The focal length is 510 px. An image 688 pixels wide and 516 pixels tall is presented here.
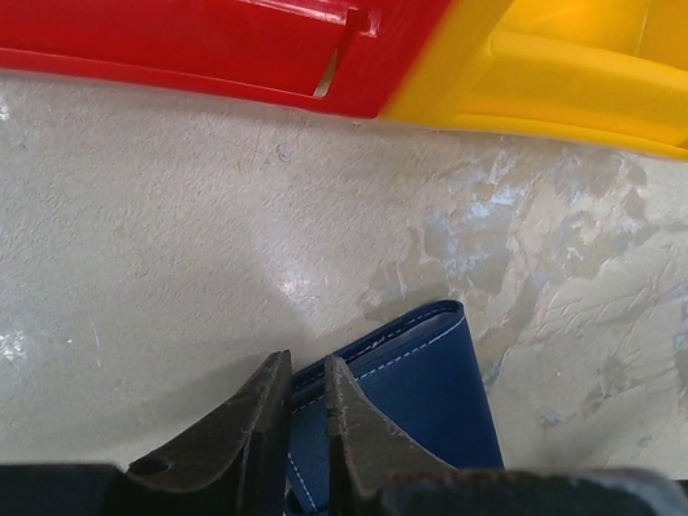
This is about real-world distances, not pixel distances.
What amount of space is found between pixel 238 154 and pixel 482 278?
0.10m

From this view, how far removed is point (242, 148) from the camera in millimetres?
142

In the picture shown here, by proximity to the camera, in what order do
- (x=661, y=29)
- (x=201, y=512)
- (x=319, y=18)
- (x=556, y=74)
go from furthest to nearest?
(x=661, y=29) > (x=556, y=74) > (x=319, y=18) > (x=201, y=512)

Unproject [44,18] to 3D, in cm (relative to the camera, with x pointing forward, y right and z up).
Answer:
(8.6, -5.1, 4.1)

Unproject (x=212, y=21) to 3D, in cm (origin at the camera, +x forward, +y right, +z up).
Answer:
(9.2, -2.4, 4.3)

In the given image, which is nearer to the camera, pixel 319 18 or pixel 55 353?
pixel 319 18

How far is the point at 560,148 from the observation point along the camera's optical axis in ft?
0.60

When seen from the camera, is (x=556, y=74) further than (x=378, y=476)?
Yes

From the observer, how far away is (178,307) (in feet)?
0.48

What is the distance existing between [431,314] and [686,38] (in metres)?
0.12

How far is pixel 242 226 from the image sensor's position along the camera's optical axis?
147mm

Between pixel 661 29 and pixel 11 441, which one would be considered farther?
pixel 661 29

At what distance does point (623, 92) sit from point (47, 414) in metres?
0.18

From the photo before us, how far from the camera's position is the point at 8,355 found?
0.432ft

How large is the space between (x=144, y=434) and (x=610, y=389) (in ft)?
0.65

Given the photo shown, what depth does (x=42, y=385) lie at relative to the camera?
0.14 metres

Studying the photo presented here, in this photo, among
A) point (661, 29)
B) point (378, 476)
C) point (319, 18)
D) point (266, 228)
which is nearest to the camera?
point (378, 476)

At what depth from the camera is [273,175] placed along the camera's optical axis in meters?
0.15

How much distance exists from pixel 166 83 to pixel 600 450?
241 millimetres

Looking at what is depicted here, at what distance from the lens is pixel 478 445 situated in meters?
0.18

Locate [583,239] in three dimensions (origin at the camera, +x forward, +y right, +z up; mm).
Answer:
(197, 92, 7)

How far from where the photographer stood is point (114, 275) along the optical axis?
137 mm

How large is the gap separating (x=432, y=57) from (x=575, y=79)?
4.2 centimetres
